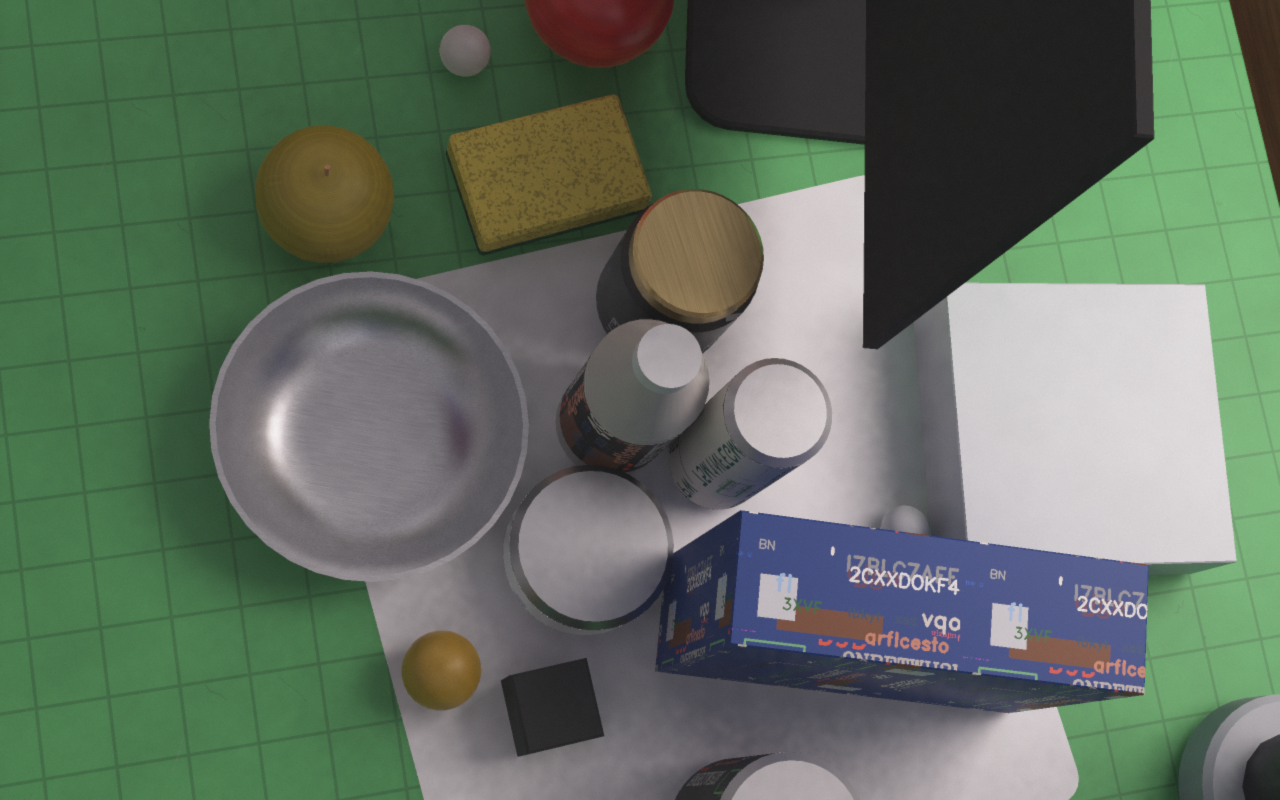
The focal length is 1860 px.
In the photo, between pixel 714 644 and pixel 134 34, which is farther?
pixel 134 34

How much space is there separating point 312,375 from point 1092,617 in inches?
16.14

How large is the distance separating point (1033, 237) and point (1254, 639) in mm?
258

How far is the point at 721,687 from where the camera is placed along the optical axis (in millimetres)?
977

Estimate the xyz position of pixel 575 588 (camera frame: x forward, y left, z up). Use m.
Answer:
(0.938, 0.033, -0.095)

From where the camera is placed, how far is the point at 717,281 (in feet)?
3.017

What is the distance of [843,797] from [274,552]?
312mm

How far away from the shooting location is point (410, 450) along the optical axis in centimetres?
96.8

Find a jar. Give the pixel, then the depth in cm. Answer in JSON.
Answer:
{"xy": [683, 266], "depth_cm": 91.8}

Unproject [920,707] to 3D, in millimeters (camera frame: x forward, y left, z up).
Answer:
(995, -150, -165)

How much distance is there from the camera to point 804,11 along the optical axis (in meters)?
1.060

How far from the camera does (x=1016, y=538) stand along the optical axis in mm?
970

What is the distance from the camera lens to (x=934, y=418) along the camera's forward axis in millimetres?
1010

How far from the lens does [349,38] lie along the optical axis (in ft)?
3.329

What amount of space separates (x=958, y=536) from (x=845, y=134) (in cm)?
23.9

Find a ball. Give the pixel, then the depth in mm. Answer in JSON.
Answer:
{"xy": [465, 50], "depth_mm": 998}

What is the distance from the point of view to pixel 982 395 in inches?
38.73

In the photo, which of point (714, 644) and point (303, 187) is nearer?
point (714, 644)

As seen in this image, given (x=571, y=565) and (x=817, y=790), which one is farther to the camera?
(x=571, y=565)
